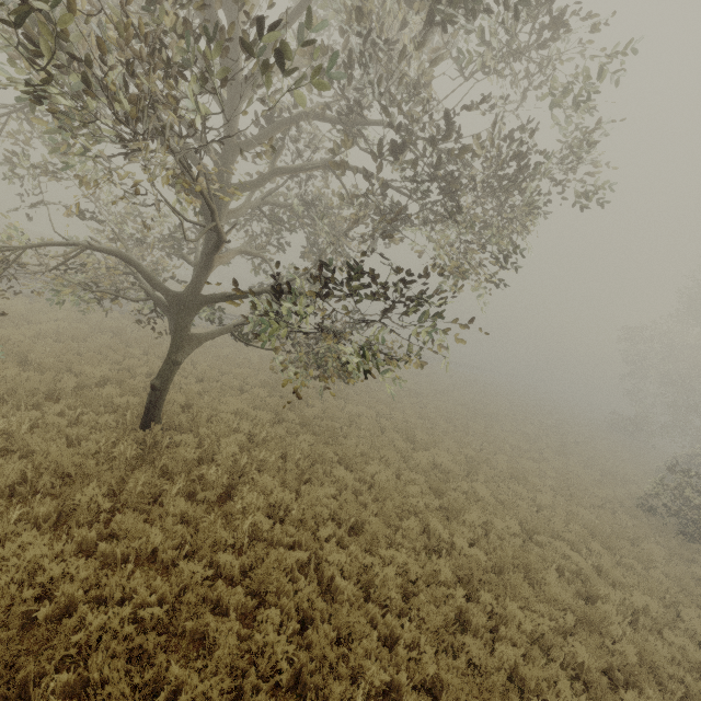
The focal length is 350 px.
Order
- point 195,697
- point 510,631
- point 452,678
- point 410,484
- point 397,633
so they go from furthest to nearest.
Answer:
point 410,484, point 510,631, point 397,633, point 452,678, point 195,697

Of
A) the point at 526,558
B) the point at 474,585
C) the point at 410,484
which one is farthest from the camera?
the point at 410,484

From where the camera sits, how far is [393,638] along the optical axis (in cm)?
580

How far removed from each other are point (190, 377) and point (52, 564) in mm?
9226

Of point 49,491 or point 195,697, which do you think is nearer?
point 195,697

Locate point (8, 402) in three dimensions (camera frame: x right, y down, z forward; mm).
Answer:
(-8110, 1233, 8305)

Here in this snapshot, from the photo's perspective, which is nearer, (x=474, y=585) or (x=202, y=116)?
(x=202, y=116)

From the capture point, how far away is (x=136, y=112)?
12.5 ft

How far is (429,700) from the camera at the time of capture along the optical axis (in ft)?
15.4

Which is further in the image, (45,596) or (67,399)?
(67,399)

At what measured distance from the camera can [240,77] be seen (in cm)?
750

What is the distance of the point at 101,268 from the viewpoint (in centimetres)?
909

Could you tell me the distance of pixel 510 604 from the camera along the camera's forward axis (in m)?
6.74

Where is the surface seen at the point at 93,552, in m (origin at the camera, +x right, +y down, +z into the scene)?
(-4.10, 3.23, 5.59)

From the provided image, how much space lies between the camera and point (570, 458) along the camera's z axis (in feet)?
65.9

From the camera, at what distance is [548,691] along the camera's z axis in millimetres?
5594

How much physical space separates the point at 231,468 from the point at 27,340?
8.66m

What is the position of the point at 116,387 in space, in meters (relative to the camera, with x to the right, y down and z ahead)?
(-6.61, 1.04, 9.91)

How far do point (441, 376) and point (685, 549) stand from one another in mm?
25228

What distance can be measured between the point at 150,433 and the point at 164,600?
14.1 ft

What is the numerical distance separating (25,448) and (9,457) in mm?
358
